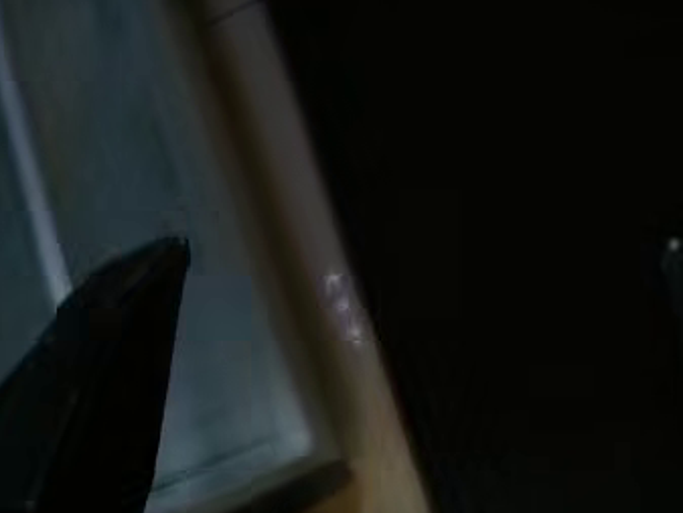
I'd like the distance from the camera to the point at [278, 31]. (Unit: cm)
Roughly 73.6 centimetres

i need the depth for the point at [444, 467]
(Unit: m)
Roughly 0.671 metres

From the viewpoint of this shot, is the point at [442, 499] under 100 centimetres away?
Yes

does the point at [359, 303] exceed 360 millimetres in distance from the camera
Yes

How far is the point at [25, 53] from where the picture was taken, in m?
Roughly 0.443 metres

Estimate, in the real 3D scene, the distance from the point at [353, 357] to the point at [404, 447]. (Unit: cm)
Roughly 8.2 centimetres

